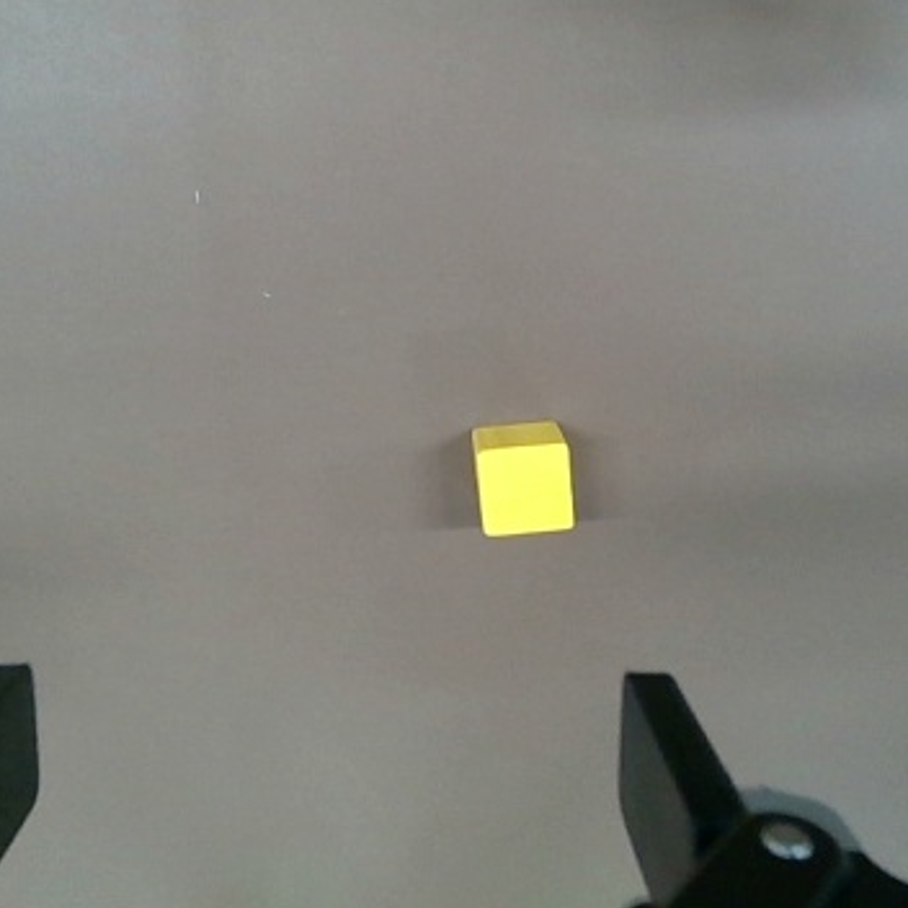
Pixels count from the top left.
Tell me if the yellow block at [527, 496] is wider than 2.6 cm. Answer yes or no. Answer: yes
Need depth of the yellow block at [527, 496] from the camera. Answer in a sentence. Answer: The camera depth at the yellow block at [527, 496] is 54.1 cm.
